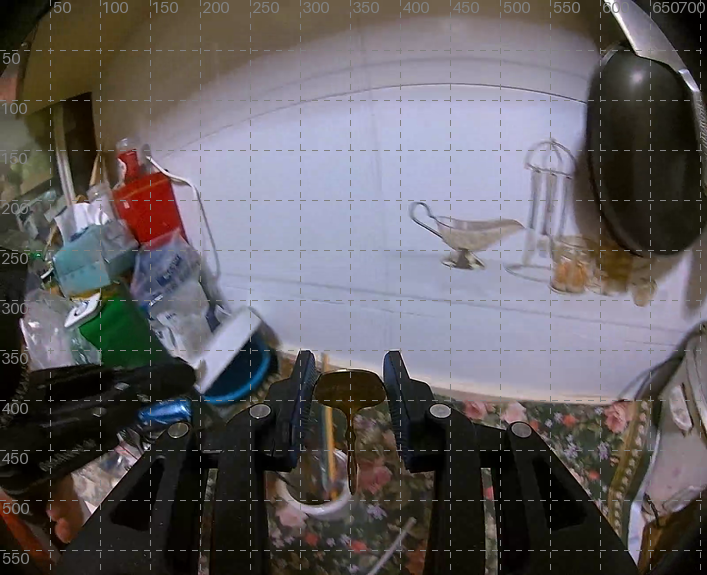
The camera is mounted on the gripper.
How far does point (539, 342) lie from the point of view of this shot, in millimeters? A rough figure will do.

308

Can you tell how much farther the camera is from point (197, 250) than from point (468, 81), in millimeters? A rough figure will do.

310

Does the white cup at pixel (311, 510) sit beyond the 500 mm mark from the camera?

no

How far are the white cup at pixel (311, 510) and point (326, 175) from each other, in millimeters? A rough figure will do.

395

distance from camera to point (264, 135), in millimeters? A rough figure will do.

314

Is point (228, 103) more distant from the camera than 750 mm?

no

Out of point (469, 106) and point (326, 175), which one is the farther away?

point (326, 175)

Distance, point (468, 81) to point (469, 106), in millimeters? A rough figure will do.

29

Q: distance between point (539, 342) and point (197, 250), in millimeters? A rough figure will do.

630

